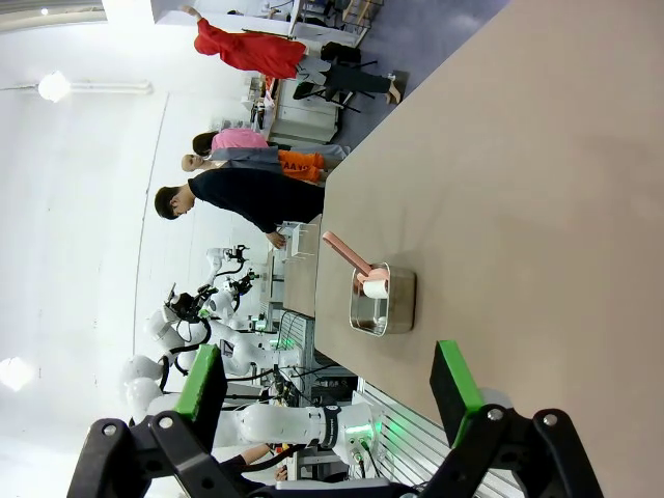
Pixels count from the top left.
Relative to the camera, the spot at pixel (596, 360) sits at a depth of 27.8 centimeters.
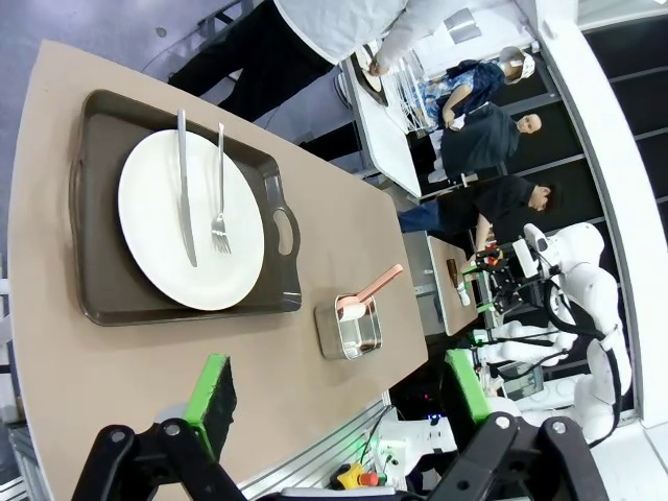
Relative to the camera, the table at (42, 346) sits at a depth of 28.3 centimeters.
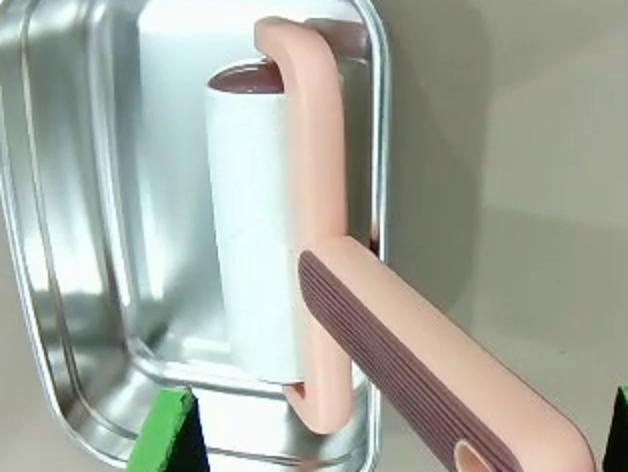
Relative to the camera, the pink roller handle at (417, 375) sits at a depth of 14.9 centimeters.
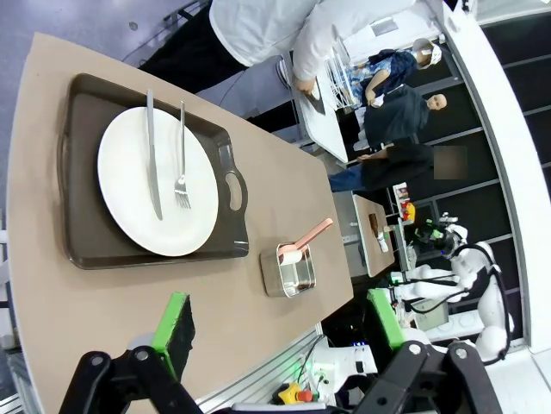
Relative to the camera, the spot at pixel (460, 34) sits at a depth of 337.8 centimeters.
